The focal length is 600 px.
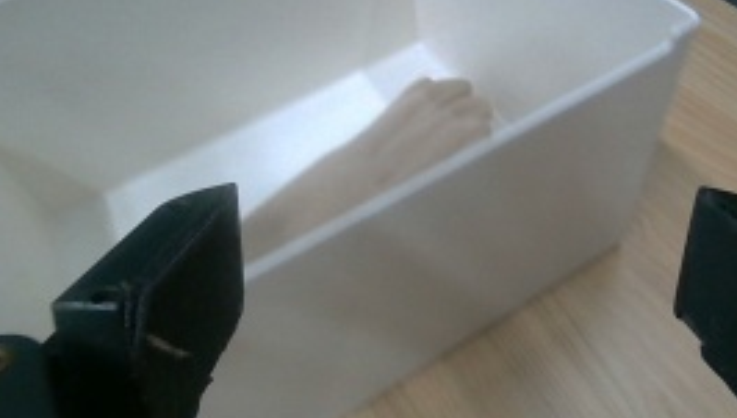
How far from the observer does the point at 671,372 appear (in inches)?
10.99

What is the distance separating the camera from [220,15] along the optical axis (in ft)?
1.141

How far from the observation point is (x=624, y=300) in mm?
303

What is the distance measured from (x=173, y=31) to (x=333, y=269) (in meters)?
0.211

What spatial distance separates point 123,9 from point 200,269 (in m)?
0.285

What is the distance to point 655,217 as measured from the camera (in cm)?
32.8

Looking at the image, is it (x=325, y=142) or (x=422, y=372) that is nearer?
(x=422, y=372)

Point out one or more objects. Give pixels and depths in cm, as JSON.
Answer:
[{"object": "box", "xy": [480, 209], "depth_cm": 21.6}]

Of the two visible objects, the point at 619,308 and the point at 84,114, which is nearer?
the point at 619,308

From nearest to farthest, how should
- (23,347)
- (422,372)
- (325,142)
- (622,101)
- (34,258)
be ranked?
1. (23,347)
2. (622,101)
3. (422,372)
4. (34,258)
5. (325,142)

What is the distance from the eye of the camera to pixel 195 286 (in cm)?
7.9

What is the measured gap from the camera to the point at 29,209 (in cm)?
35.3

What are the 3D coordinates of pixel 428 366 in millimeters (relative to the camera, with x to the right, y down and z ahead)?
(30, 78, 299)

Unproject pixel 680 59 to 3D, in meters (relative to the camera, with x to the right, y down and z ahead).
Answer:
(0.114, -0.055, 0.213)

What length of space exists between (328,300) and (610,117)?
4.79 inches

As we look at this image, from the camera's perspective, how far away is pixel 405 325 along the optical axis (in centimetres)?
25.4

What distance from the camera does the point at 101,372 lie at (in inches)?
2.63

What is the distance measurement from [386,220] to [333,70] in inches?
9.66
